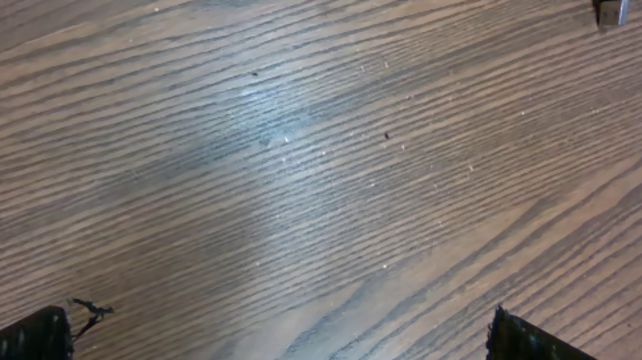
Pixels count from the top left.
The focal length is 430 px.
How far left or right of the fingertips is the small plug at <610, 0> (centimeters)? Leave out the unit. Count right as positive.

17.6

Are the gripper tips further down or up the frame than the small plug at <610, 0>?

down

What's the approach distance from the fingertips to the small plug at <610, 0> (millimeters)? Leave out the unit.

179

